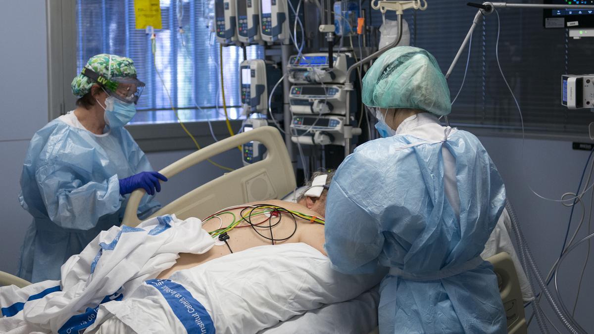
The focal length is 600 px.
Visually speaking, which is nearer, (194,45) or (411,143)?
(411,143)

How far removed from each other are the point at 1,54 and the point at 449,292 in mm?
2946

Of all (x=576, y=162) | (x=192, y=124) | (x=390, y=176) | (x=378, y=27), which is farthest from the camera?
(x=192, y=124)

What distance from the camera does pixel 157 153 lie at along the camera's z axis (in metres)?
4.06

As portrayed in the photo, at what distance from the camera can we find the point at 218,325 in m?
1.71

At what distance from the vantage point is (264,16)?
3422mm

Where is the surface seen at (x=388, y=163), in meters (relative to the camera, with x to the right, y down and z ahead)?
(0.24, -0.01, 1.57)

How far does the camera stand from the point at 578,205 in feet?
9.61

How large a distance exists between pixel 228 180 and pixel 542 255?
67.2 inches

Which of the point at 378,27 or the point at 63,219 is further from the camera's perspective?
the point at 378,27

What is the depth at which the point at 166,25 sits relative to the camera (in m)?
4.13

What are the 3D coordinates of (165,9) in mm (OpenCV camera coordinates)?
(-900, -1074, 4113)

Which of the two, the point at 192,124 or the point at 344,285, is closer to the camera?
the point at 344,285

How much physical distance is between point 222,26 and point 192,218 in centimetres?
183

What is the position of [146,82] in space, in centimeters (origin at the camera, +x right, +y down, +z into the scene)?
(-103, -58, 412)

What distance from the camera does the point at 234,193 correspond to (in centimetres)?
265

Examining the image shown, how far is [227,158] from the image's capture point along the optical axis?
4.43m

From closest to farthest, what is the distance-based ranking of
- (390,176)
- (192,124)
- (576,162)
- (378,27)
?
(390,176) → (576,162) → (378,27) → (192,124)

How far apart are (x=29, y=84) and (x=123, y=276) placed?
2.11m

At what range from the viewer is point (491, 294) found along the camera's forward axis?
5.72 feet

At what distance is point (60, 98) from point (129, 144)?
1.10 m

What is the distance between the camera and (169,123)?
13.4ft

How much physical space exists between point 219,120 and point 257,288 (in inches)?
103
